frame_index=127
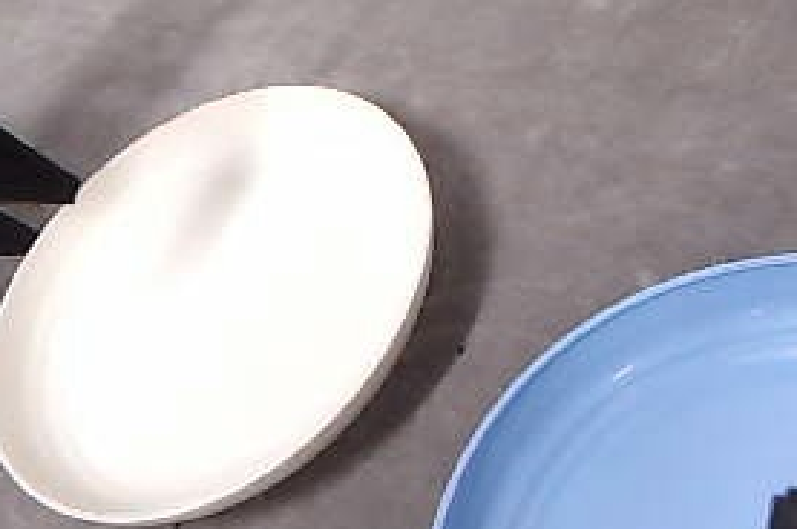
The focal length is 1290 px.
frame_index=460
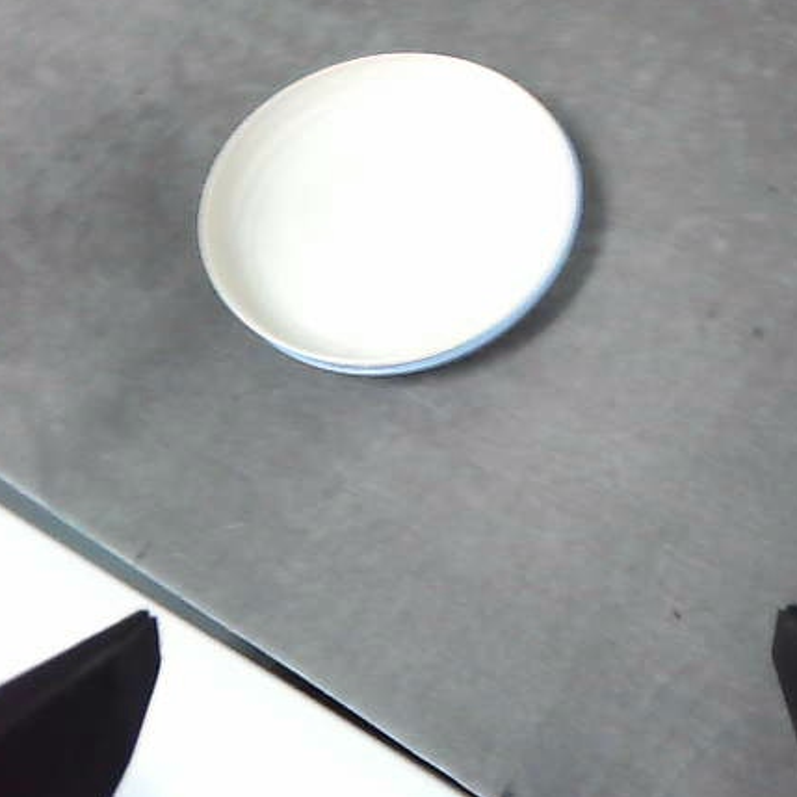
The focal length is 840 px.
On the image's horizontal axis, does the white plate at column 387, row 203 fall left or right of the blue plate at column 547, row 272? Left.
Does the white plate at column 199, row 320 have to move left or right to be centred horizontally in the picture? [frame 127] Right.
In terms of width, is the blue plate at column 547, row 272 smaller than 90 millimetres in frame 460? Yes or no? No.
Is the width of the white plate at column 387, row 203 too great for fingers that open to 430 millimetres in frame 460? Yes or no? No.
